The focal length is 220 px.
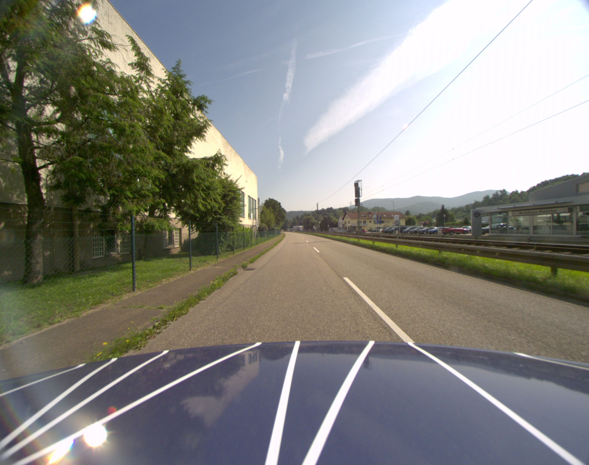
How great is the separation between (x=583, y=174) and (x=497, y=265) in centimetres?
2652

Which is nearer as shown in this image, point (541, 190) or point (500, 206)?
point (541, 190)

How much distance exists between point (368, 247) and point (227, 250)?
10.1 meters

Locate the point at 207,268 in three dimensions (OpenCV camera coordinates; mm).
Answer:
(-3706, 1556, 9426)

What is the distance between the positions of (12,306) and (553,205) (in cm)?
3756

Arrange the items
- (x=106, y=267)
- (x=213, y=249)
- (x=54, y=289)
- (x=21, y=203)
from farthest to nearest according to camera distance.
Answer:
(x=213, y=249)
(x=106, y=267)
(x=21, y=203)
(x=54, y=289)

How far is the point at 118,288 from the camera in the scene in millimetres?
5877

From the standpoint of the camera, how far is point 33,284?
237 inches

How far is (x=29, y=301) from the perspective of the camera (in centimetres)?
503

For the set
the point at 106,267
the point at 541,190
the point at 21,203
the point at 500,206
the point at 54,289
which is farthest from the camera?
the point at 500,206

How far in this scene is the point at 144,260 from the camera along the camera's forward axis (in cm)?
1042

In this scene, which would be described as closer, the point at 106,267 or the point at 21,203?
the point at 21,203

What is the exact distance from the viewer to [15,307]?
15.0 feet

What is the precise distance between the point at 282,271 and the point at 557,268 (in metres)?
7.59

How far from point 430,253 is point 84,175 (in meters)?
12.6

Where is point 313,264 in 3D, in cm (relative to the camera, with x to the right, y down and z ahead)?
(88, 149, 1013)

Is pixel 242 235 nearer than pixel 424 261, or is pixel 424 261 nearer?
pixel 424 261

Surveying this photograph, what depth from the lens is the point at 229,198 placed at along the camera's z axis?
12885 mm

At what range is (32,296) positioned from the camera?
5.39m

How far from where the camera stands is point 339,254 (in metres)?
13.7

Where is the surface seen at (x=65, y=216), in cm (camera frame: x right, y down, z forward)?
(-860, -60, 837)

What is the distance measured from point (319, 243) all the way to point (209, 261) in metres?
13.8

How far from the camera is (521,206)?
25.5m
